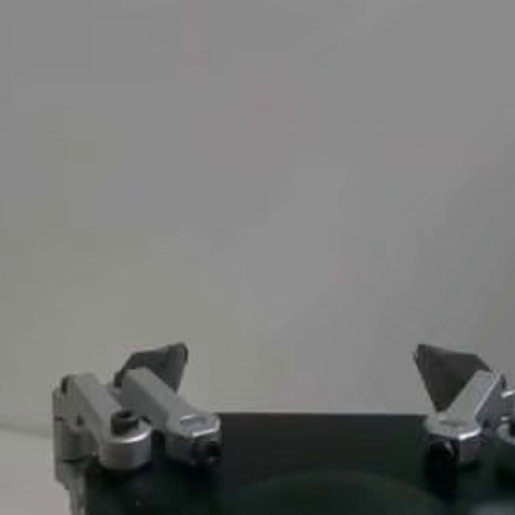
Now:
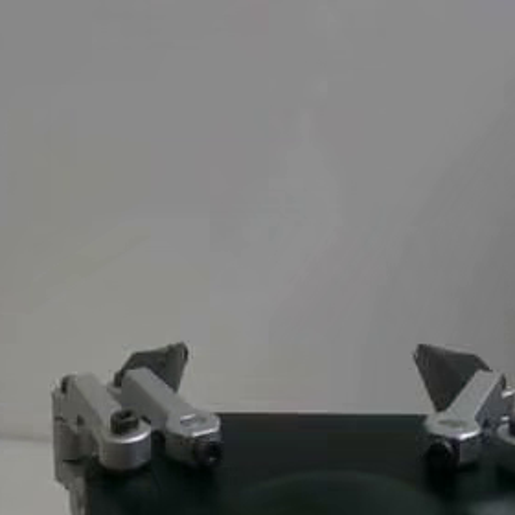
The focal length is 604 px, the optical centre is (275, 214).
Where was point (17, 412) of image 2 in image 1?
[14, 403]
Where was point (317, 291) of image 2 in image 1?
[321, 312]
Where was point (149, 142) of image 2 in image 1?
[170, 149]
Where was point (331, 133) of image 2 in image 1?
[349, 155]
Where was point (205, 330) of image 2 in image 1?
[206, 339]
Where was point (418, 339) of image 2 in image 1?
hidden
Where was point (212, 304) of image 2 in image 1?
[215, 314]
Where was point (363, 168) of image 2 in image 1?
[378, 192]
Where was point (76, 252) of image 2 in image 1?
[88, 251]
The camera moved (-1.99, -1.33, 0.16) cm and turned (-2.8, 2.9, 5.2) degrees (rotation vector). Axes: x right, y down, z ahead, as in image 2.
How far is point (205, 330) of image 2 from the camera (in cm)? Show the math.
Match in image 1: (206, 339)
Lens distortion: small
Without the rotation = (206, 339) rotated by (2.8, -2.9, -5.2) degrees = (186, 316)
Shift in x = 186 − 205 = -19 px
Pixels from centre = 186 − 275 = -89 px
Depth = (focal length × move right − pixels from centre × move ahead) ÷ shift = (604 × (-1.99) − (-89) × 0.16) ÷ (-19) = (-1201.96 − (-14.24)) ÷ (-19) = -1187.72 ÷ (-19) = 62.5 cm
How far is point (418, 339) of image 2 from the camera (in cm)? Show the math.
Match in image 1: hidden, so can't triangulate
Estimated depth ≈ 62.2 cm
